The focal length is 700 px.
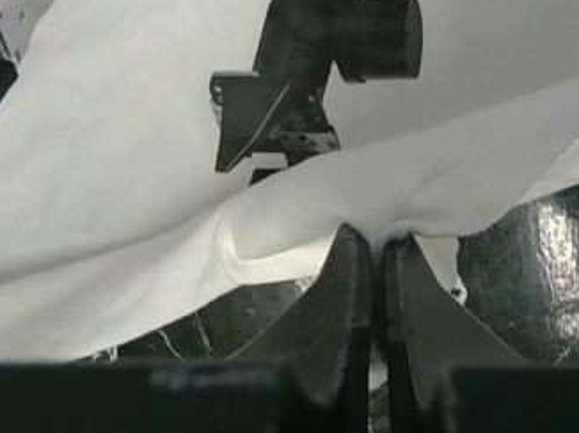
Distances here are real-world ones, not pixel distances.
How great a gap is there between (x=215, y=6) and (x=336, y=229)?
0.645 feet

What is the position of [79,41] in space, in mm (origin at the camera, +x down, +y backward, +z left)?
(-85, -345, 100)

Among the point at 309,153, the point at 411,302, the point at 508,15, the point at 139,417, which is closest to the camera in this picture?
the point at 139,417

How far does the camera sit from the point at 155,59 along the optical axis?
336 mm

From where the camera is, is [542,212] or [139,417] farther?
[542,212]

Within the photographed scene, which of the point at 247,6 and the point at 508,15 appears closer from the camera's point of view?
the point at 508,15

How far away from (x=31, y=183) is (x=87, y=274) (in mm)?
56

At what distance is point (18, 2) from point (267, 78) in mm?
129

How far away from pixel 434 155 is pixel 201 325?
25.3cm

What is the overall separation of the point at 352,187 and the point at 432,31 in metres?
0.172

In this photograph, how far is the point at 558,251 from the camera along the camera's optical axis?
310mm

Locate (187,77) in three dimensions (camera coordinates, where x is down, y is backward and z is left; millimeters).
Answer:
(-66, -334, 48)

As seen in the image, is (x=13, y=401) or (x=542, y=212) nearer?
(x=13, y=401)

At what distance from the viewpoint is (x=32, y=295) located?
0.375 meters

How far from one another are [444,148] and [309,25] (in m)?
0.177

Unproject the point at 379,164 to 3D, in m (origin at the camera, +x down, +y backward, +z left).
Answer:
(-0.011, -0.146, -0.019)

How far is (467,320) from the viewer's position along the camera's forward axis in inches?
3.68

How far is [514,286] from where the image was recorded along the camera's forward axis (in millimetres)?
322

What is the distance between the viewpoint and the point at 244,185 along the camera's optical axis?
344 mm

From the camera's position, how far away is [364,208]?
14.5cm

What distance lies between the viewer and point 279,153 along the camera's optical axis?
0.332 metres

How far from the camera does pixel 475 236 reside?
0.319 meters

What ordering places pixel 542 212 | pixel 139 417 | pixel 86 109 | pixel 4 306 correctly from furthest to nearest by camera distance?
1. pixel 4 306
2. pixel 86 109
3. pixel 542 212
4. pixel 139 417
